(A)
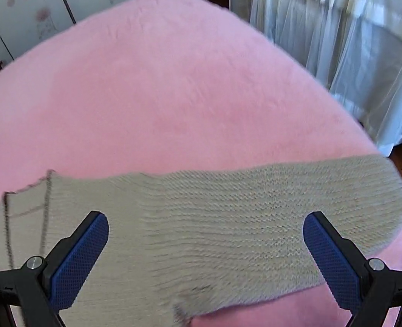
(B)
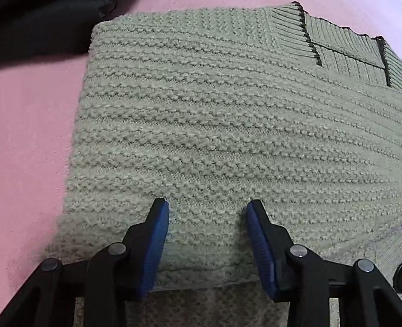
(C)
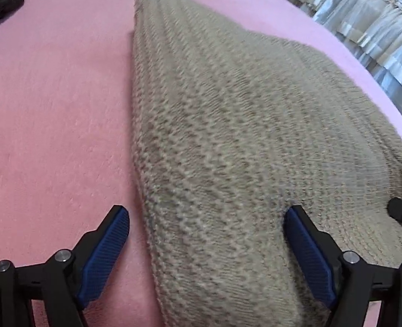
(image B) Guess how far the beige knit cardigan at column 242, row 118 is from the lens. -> 12.8 centimetres
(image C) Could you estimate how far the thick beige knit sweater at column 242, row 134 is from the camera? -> 11.9 centimetres
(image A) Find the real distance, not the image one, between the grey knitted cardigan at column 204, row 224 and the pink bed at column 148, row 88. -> 30.7 centimetres
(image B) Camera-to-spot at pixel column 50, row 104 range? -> 13.7 centimetres
